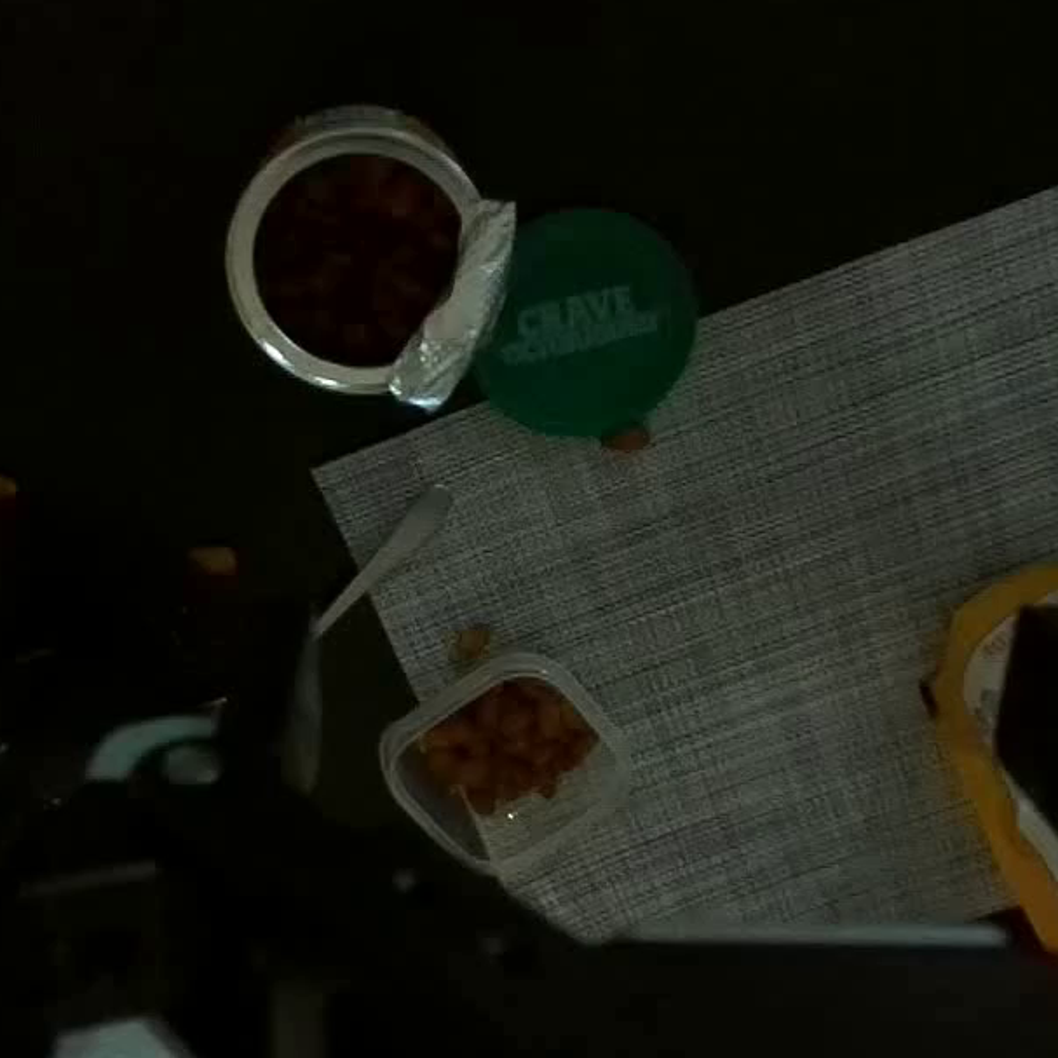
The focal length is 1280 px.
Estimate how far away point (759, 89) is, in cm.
45.3
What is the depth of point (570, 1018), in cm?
7.6
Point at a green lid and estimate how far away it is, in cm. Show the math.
Position in the image: (581, 363)
Opposite edges: (557, 434), (629, 217)
Apparent span = √((629 - 557)² + (434 - 217)²) = 229 px
Real span ≈ 8.6 cm
Distance from the camera = focal length × real span / apparent span = 1280 × 8.6 / 229 = 48.1 cm
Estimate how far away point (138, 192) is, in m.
0.460
